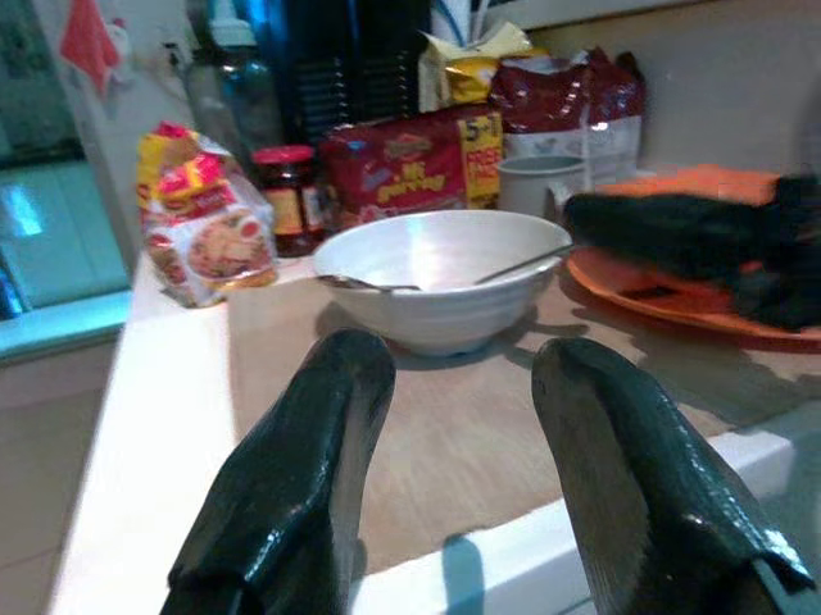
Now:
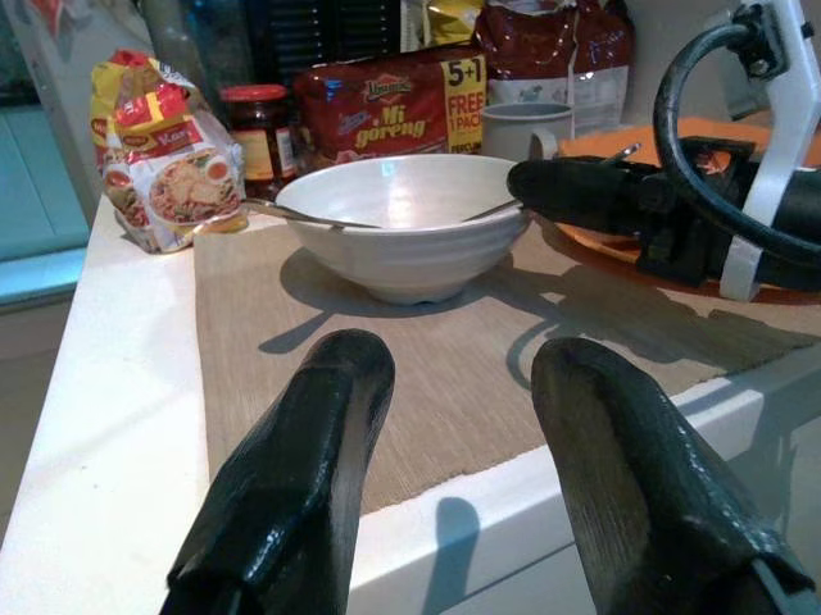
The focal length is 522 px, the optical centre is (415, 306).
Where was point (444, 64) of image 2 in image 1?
[461, 122]
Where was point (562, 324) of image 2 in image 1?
hidden
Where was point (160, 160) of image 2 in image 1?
[198, 222]
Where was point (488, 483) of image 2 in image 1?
[504, 538]
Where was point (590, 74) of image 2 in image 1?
[604, 125]
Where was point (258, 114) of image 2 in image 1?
[287, 174]
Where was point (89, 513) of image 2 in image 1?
[134, 564]
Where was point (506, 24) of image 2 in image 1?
[520, 83]
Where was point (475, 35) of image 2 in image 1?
[490, 94]
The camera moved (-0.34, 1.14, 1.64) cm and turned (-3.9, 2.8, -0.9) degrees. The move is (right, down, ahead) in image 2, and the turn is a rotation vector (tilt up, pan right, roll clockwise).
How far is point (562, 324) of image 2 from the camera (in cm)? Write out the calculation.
In image 1: hidden, so can't triangulate
Estimated depth ≈ 28.9 cm
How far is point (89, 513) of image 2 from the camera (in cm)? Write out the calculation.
In image 1: (134, 564)
Lens distortion: small
With the camera's turn undone = (134, 564) rotated by (3.9, -2.8, 0.9) degrees = (106, 523)
Shift in x = 106 - 89 = 17 px
Pixels from centre = 106 - 415 = -309 px
Depth = (focal length × move right - pixels from centre × move ahead) / shift = (522 × (-0.34) - (-309) × 1.64) / 17 = (-177.48 - (-506.76)) / 17 = 329.28 / 17 = 19.4 cm
